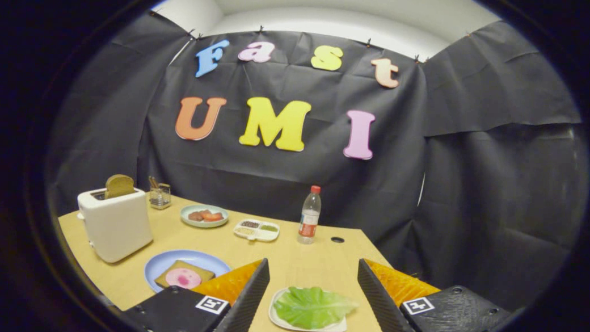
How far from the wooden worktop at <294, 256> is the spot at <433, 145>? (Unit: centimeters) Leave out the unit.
92.9

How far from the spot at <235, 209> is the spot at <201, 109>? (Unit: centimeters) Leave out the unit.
71.5

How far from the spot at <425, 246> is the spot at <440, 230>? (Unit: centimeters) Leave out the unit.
13.5

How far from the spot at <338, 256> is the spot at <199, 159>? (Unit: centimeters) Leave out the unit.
91.7

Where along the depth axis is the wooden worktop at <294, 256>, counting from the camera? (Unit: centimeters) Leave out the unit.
49.8

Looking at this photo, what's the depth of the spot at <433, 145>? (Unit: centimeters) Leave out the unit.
78.2

